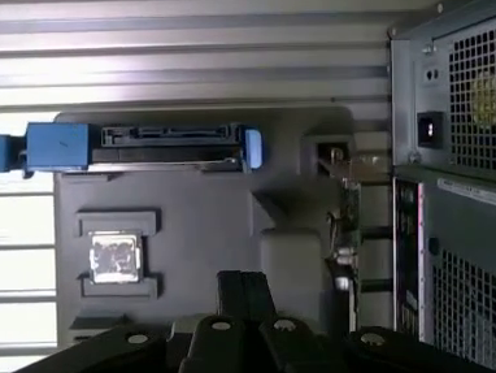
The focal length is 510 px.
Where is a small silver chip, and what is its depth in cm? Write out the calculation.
Location: (114, 252)
Opposite edges: (90, 257), (140, 257)
Span in pixels = 140 − 90 = 50 px
Real span ≈ 3.5 cm
Depth = focal length × real span / span in pixels = 510 × 3.5 / 50 = 35.7 cm
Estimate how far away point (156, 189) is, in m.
0.366
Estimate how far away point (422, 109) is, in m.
0.349
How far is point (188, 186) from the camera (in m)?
0.366
